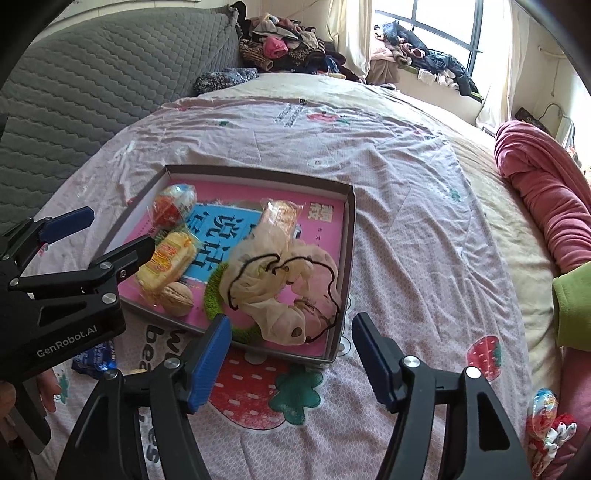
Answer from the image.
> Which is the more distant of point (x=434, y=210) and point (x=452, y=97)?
point (x=452, y=97)
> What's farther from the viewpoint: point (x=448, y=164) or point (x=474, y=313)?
point (x=448, y=164)
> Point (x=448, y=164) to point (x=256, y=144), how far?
~0.438 meters
